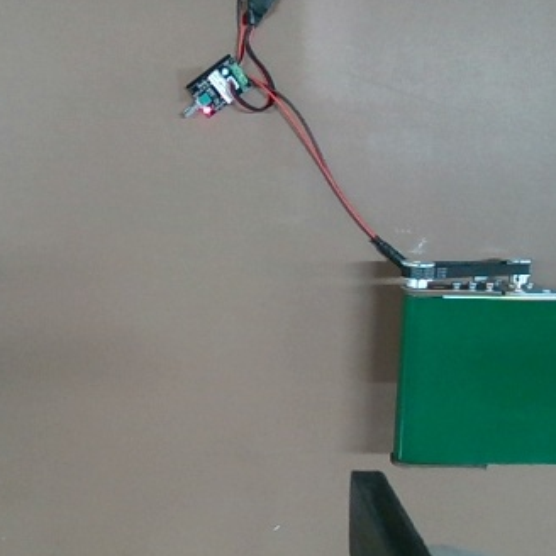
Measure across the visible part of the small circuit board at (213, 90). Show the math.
Physical span ~ 6.7 cm
Edge pixels: (182, 114), (241, 69)
Span in pixels = sqrt((241 - 182)**2 + (114 - 69)**2) = 74 px
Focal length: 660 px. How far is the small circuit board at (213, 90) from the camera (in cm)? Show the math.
Depth = focal length * physical span / span in pixels = 660 * 6.7 / 74 = 59.8 cm
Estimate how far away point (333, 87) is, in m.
0.60
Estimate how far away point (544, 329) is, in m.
0.56
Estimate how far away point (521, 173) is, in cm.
60.8
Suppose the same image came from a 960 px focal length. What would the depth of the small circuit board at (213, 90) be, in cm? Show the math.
Depth = focal length * physical span / span in pixels = 960 * 6.7 / 74 = 86.9 cm
